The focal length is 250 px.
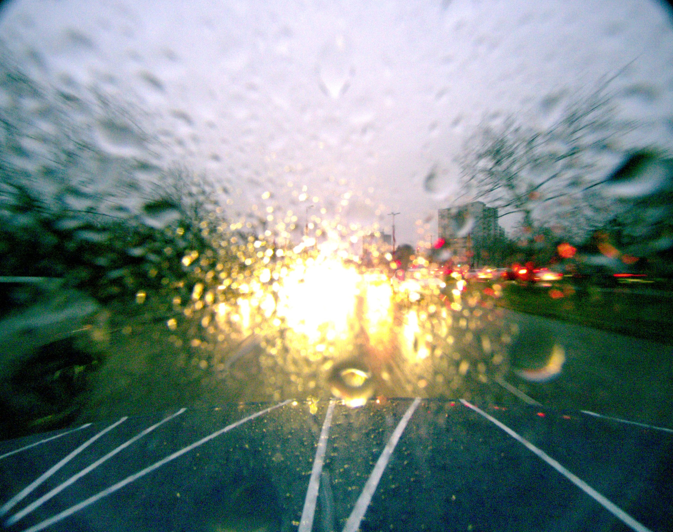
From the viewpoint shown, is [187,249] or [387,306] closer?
[387,306]

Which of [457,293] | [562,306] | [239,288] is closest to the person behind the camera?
[562,306]

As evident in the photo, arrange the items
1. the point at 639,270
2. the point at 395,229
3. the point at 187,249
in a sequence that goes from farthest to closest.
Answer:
the point at 395,229 → the point at 639,270 → the point at 187,249

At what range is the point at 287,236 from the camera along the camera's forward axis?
63466 mm

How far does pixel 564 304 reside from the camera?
10838 mm

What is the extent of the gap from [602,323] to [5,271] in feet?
69.6

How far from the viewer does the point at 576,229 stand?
3350 centimetres

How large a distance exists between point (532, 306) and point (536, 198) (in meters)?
8.95

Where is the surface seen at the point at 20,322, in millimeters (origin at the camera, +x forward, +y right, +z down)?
(2293, -2957, 528)

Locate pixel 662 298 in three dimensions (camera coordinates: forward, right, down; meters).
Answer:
(10.15, 13.02, 1.30)

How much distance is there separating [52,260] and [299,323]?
53.3 feet

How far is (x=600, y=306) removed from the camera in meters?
9.94

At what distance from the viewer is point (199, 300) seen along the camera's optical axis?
50.3 ft

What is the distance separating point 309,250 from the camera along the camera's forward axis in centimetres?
4341

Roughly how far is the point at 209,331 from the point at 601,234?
168 feet

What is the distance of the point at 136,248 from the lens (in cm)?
1879

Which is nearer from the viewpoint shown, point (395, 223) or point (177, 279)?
point (177, 279)

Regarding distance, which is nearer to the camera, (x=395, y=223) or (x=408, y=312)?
(x=408, y=312)

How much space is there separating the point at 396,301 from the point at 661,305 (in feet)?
30.7

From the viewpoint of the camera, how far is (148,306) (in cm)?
1201

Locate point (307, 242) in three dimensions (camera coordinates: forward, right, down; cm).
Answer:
(4326, -517, -399)

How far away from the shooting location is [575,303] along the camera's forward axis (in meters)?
11.0

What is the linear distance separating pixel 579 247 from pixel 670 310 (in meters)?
41.5
